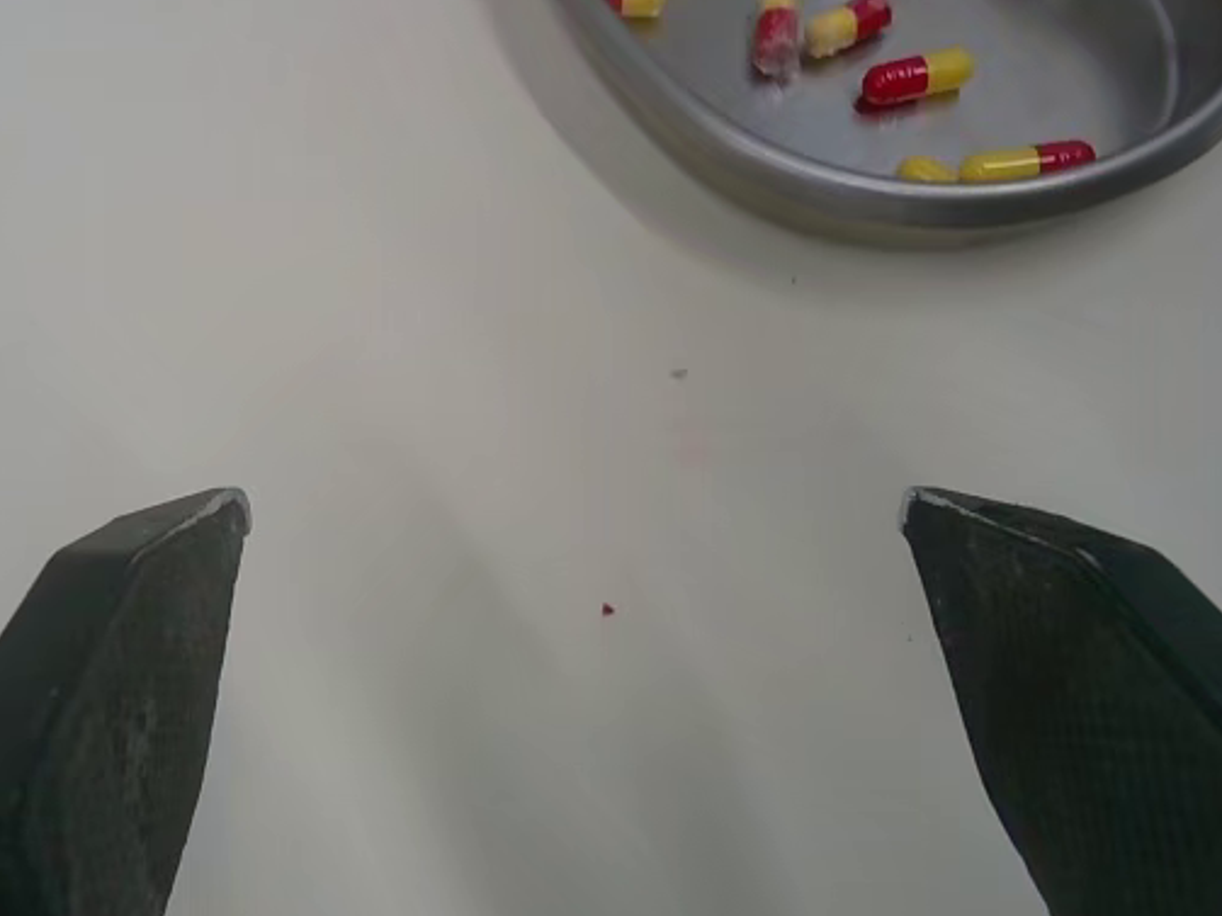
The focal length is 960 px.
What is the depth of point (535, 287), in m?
0.164
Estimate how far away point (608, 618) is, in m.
0.146
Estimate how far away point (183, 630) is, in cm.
8.2
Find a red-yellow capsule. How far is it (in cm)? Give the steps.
Position in the image: (1067, 154)
Endpoints: (960, 173), (1094, 152)
Size in the image = √((1094 − 960)² + (173 − 152)²) = 136 px
Physical size ≈ 2.2 cm
Depth = focal length × physical size / size in the image = 960 × 2.2 / 136 = 15.5 cm
